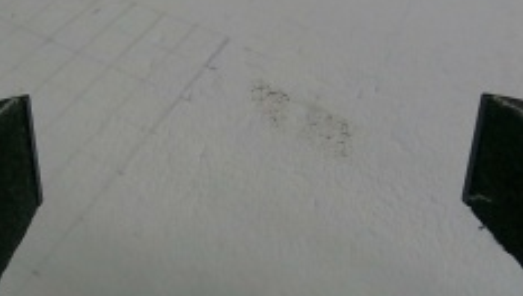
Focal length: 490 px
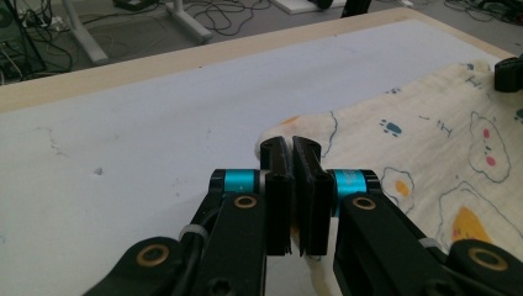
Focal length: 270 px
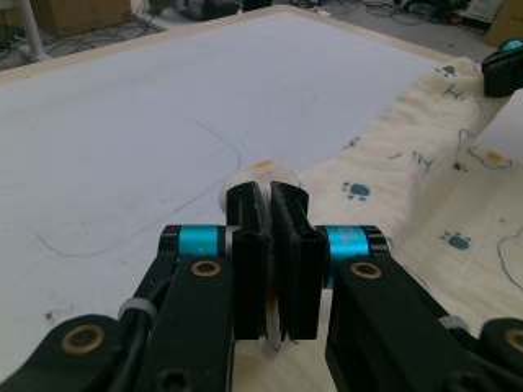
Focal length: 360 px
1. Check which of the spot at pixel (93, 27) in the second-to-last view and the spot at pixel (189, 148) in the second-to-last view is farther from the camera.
the spot at pixel (93, 27) in the second-to-last view
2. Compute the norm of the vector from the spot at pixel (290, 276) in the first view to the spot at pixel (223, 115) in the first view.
7.5 cm
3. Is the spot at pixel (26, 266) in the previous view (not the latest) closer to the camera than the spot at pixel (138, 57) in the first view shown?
yes
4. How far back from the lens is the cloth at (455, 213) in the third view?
24.6 cm
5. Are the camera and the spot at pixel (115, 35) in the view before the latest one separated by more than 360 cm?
no
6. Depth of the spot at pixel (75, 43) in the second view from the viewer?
145.2 cm
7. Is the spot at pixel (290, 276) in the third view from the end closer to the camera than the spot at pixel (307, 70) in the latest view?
yes
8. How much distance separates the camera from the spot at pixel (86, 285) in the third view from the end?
16.1 cm
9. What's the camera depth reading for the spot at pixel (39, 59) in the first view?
22.2 cm
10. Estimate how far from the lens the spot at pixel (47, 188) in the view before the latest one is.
17.3 cm
